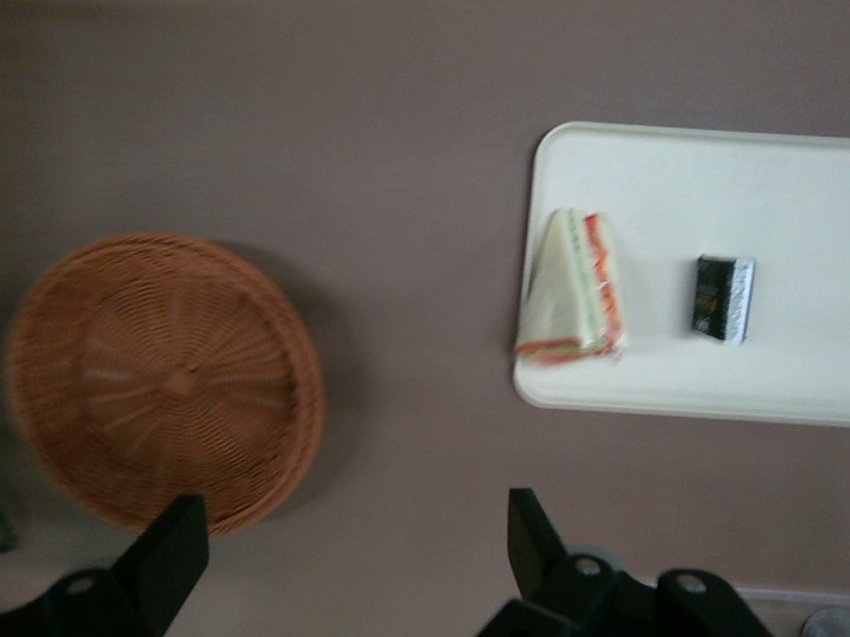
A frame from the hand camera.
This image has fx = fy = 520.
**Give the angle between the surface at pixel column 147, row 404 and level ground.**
Around 1°.

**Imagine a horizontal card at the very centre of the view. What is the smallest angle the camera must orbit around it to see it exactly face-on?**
Around 10°.

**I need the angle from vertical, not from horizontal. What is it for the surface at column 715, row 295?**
Around 3°.

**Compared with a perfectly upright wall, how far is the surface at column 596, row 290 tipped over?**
Around 43°.

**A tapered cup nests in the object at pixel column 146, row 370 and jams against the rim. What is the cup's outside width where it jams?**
Around 27.8 centimetres.

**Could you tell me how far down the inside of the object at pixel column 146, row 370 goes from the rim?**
Around 4.5 centimetres.

